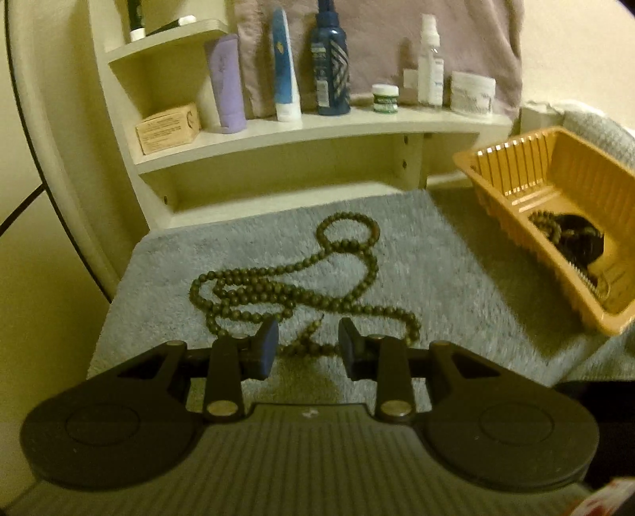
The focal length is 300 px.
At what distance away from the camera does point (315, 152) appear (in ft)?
1.256

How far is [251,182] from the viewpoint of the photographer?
394 millimetres

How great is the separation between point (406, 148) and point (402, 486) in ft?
1.218

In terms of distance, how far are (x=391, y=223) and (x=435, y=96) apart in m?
0.172

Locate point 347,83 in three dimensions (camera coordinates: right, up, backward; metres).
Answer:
(0.041, 0.185, -0.285)

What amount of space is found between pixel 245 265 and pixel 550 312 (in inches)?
10.79

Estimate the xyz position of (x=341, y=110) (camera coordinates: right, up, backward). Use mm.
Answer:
(35, 159, -304)

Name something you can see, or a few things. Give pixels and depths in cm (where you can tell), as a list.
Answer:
- grey towel (457,294): 21.4 cm
- cream shelf (318,127): 27.4 cm
- long brown bead necklace (302,286)

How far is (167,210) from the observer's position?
0.343 meters

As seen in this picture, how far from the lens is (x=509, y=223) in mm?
245

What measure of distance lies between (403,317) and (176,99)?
0.347 meters

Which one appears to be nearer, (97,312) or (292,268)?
(292,268)

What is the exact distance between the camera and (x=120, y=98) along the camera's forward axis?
0.224 metres

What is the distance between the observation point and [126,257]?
0.427 meters

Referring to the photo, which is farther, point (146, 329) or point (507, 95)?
point (507, 95)

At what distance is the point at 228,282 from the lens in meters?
0.243

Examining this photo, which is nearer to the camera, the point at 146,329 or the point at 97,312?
the point at 146,329

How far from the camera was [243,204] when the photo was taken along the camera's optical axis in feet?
1.191
